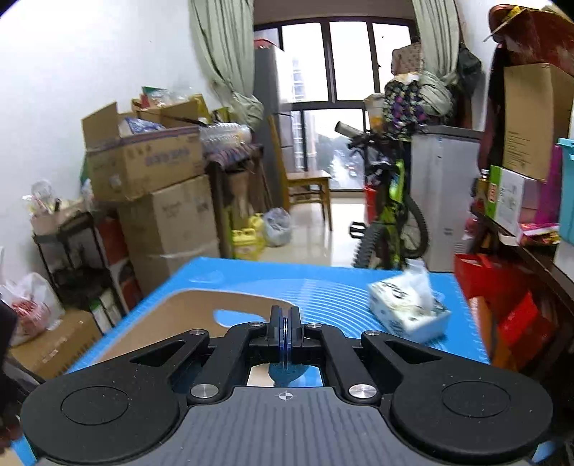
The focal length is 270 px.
Which is nearer to us in this shot, the point at column 328, row 48 or the point at column 243, row 158?
point at column 243, row 158
In this image, which is closer: the point at column 189, row 353 or the point at column 459, row 163?
point at column 189, row 353
Is it the point at column 453, row 73 or the point at column 284, row 124 that's closer to the camera?
point at column 453, row 73
distance from camera to the point at column 437, row 150 (centimetres)? Just the number.
116
Checking: how far is the point at column 189, row 353 from the point at column 284, row 124 (centimetres)? Just the number.
263
